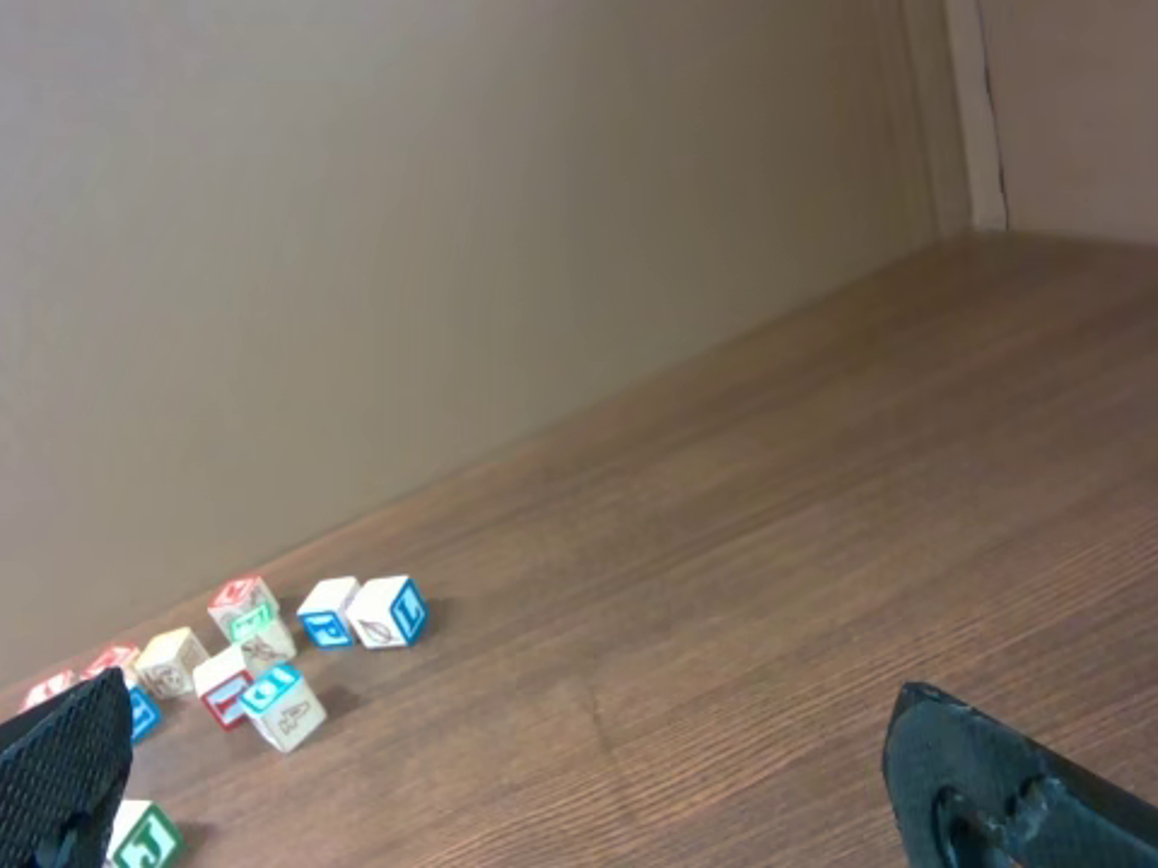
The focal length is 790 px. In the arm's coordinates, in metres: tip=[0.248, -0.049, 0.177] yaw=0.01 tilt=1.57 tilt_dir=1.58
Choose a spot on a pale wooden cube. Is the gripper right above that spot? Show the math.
Pale wooden cube: at (389, 613)
Spot straight below the gripper: below the image
Gap right in the image ≈ -0.144 m
Gap up in the image ≈ 0.293 m
Image right, in the arm's axes = (cos(yaw), sin(yaw)) = (cos(0.01), sin(0.01)) = (1.000, 0.010)
Image up, in the arm's axes = (-sin(yaw), cos(yaw)) = (-0.010, 1.000)
Move = gap right · image right + gap up · image up = -0.144 · (1.000, 0.010) + 0.293 · (-0.010, 1.000) = (-0.147, 0.292) m
Target = tip + move = (0.248, -0.049) + (-0.147, 0.292) = (0.101, 0.243) m
Length of the move = √((-0.147)² + 0.292²) = 0.327 m
Lined up (within 0.02 m)? 0.327 ≥ 0.02, so no
